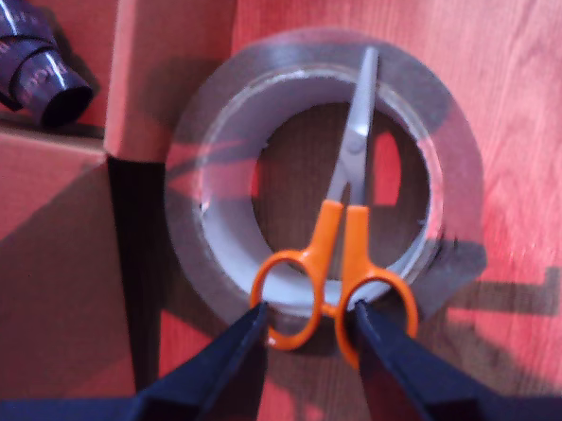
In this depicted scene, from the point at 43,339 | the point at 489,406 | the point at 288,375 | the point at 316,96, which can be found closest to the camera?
the point at 489,406

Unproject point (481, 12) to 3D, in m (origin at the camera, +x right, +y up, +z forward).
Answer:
(0.075, 0.074, 0.161)

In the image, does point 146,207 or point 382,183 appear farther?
point 146,207

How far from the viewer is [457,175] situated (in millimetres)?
123

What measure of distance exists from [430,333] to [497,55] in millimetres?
113

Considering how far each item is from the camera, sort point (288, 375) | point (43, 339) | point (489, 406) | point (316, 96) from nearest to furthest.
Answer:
point (489, 406) < point (43, 339) < point (316, 96) < point (288, 375)

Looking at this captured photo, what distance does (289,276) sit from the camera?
0.168 m

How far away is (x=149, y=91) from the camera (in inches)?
5.72

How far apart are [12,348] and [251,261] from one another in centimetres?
7.7

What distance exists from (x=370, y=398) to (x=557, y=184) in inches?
4.32

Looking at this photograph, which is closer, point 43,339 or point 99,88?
point 43,339

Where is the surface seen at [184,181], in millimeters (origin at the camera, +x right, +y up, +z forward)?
(-33, 10, 152)

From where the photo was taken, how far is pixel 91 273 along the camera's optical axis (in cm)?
14.7

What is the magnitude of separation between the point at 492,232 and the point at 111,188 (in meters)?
0.142

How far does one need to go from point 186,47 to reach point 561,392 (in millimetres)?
196

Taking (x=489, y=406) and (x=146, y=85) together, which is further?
(x=146, y=85)

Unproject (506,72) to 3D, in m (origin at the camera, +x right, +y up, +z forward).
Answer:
(0.085, 0.052, 0.160)

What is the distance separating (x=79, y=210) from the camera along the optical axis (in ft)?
0.448

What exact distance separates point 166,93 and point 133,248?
9.3cm

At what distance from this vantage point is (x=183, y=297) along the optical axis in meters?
0.211

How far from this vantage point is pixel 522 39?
0.158 meters

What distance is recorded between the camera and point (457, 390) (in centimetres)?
7.7

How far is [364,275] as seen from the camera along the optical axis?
128 mm
